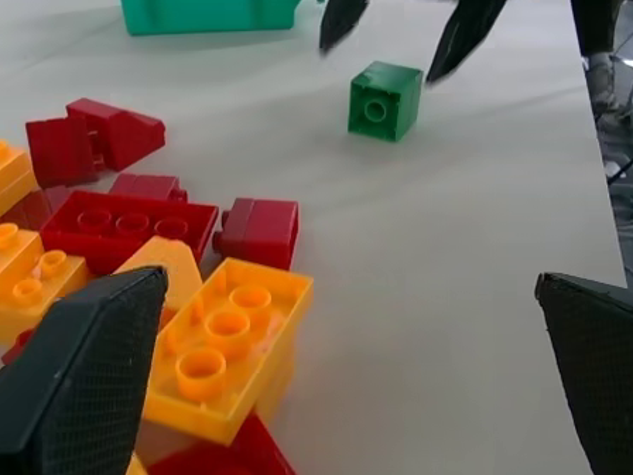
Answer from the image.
Q1. camera to the block near <386, 99> distance pls
A1. 11.8 in

Q2. How far back from point <327, 366> is point <327, 127> along the optical axis?
A2. 5.9 in

Q3. Which is nearest the camera out of point <74, 204> and point <69, 279>?
A3. Point <69, 279>

Q4. Point <618, 324> closer than point <380, 468>?
A4. Yes

Q5. Tell me how far into the scene point <239, 130> sits, measured from the camera.
A5. 12.9 in

